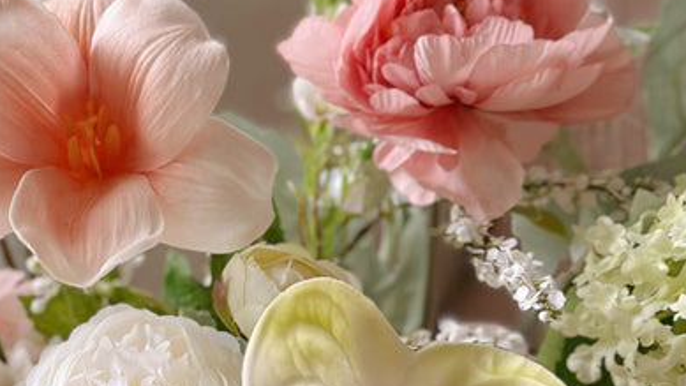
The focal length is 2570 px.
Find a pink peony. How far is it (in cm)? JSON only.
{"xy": [462, 59], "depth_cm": 81.7}
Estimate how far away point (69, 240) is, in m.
0.791
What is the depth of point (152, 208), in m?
0.787
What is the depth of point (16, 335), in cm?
90.3
